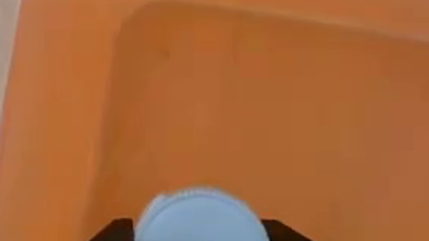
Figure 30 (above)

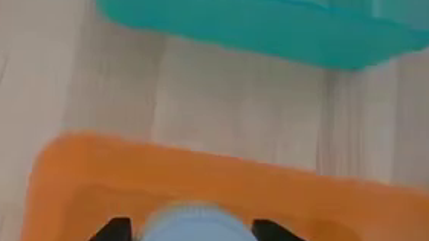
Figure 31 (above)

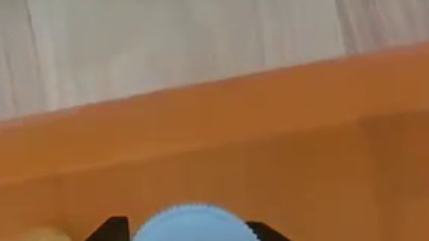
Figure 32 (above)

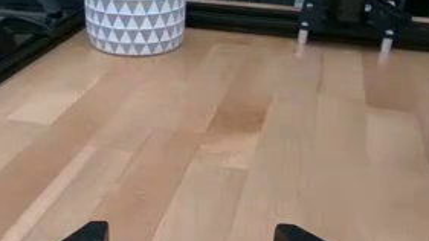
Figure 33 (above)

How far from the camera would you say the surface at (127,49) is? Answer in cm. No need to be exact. 63 cm
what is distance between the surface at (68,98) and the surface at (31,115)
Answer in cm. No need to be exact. 5 cm
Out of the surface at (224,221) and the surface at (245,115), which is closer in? The surface at (224,221)
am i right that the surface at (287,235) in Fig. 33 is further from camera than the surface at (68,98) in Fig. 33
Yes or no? No
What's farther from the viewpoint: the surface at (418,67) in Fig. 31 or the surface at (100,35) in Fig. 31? The surface at (418,67) in Fig. 31
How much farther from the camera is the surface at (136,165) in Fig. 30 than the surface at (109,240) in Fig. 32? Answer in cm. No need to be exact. 7 cm
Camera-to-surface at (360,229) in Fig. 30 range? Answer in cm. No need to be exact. 16 cm
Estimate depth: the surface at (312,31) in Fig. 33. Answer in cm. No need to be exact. 72 cm
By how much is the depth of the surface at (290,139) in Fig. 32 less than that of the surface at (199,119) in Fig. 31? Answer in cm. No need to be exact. 12 cm
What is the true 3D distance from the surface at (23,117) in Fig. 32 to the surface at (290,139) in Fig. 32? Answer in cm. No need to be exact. 9 cm
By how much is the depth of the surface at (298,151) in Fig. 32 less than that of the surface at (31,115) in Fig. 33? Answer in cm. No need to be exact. 31 cm
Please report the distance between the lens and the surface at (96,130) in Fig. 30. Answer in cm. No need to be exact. 16 cm
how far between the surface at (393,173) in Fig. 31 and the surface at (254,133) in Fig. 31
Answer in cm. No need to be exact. 9 cm
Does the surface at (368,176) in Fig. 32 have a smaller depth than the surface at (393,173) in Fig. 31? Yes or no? Yes
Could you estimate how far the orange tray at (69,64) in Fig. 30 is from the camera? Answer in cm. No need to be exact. 16 cm
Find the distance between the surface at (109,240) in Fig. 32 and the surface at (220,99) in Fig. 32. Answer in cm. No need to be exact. 8 cm
